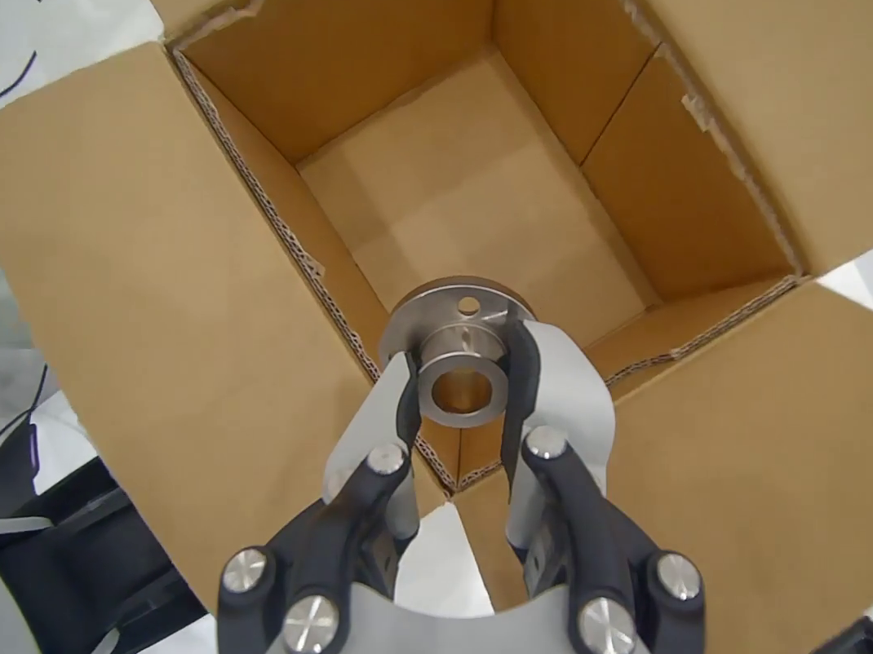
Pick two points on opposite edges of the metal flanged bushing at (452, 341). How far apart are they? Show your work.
Real span ~ 5.1 cm
Endpoints: (429, 417), (473, 277)
Span in pixels = sqrt((473 - 429)**2 + (417 - 277)**2) = 147 px
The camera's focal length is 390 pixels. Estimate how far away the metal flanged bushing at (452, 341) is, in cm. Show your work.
Distance = focal length * real span / span in pixels = 390 * 5.1 / 147 = 13.5 cm
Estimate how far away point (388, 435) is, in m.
0.097
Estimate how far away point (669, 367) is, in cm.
20.7
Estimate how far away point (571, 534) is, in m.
0.070
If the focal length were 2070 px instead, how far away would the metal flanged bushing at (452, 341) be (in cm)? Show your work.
Distance = focal length * real span / span in pixels = 2070 * 5.1 / 147 = 71.8 cm
